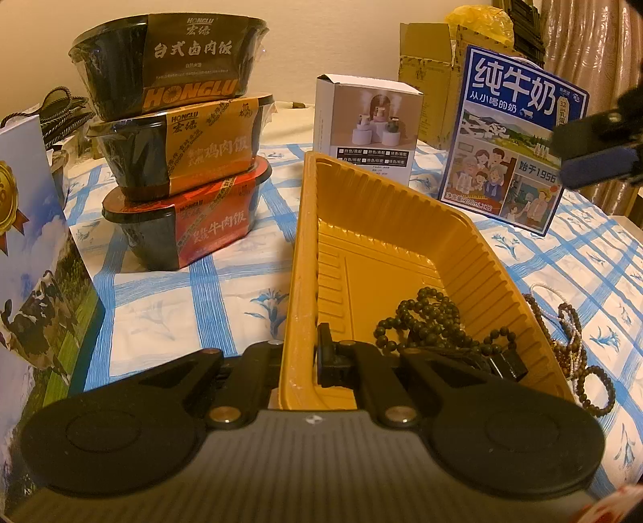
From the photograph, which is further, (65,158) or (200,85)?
(65,158)

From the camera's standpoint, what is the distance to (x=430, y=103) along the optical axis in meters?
0.786

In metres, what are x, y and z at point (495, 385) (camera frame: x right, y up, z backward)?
(0.048, -0.034, -0.063)

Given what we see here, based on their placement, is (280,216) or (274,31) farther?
(274,31)

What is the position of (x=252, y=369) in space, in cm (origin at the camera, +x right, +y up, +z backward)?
(-1.7, -3.2, -7.9)

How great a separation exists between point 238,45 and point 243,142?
0.347 feet

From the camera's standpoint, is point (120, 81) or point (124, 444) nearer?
point (124, 444)

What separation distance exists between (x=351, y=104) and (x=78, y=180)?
0.602 meters

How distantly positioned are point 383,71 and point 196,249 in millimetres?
1203

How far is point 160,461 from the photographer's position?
0.041m

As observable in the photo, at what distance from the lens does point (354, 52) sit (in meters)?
1.027

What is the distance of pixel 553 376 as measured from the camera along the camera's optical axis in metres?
0.152

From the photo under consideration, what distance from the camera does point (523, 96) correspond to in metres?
0.332

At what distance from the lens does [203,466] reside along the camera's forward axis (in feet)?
0.138

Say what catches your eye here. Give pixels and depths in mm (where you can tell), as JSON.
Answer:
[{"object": "dark bead necklace", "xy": [432, 322]}, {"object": "yellow tray", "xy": [385, 225], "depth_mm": 331}]

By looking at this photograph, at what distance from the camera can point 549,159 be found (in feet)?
1.188

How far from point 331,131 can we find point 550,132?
14.26 inches

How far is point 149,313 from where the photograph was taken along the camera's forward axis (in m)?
0.252
